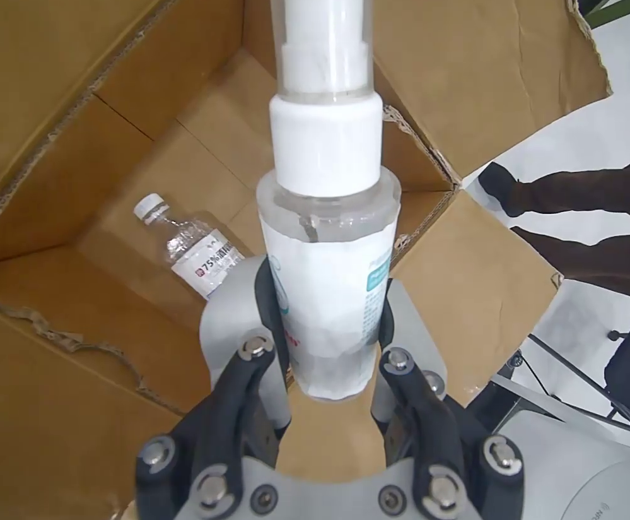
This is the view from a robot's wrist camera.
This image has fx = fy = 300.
From the look of it, the spray bottle at (327, 255) is 74mm from the camera.
The picture puts pixel (579, 48) at a depth of 184mm.
The direct distance between pixel (53, 95) and the spray bottle at (327, 255) works out to 205mm.
Looking at pixel (53, 95) and pixel (91, 372), the camera sits closer to pixel (53, 95).
The z-distance from the camera to pixel (97, 70) is 185mm.
The estimated depth of pixel (316, 163) from the camera is 67mm.
Depth-wise, pixel (196, 172) exceeds pixel (524, 256) by 104mm.
Going straight from pixel (316, 163) to pixel (524, 256) covers 254mm.
